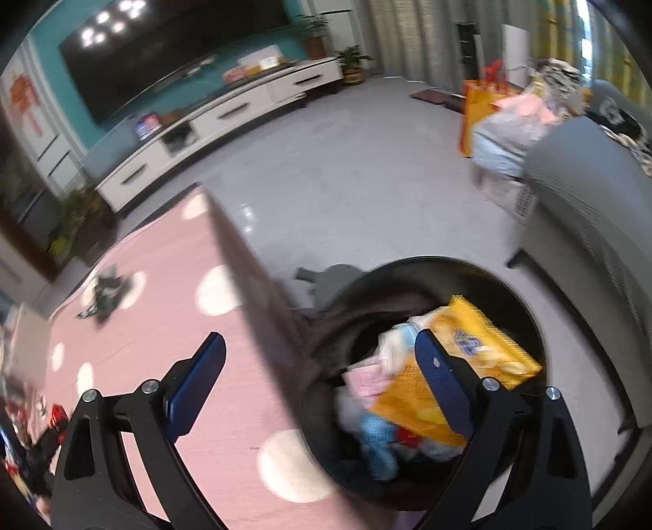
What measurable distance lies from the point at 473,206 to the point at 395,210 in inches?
11.61

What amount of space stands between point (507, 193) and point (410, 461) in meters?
0.844

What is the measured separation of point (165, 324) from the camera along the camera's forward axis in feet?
0.856

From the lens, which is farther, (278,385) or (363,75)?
(363,75)

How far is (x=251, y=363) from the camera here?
0.697 feet

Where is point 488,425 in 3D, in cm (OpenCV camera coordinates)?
(4.4, 4.3, 4.6)

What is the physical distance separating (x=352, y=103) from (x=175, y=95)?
133.1cm

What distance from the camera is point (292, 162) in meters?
1.189

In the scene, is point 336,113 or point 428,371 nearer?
point 428,371

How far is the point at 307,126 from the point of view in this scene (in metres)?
1.428

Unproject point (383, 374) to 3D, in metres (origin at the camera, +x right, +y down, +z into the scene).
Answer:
(0.066, 0.122, 0.254)

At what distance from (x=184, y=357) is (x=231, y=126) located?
5.721ft

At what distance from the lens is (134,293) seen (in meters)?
0.308

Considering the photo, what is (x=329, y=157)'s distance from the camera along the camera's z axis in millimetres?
1141

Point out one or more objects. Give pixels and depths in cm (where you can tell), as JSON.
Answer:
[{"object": "yellow snack wrapper", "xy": [481, 351], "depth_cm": 17.8}, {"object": "white TV cabinet", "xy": [228, 110], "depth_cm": 141.1}, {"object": "round black trash bin", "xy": [428, 261], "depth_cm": 22.2}, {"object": "grey sofa", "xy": [591, 228]}, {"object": "orange bag", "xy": [477, 110], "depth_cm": 72.9}]

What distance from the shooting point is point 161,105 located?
4.237 ft

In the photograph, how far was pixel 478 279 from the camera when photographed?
0.207 m

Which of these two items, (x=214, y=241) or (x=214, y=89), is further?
(x=214, y=89)
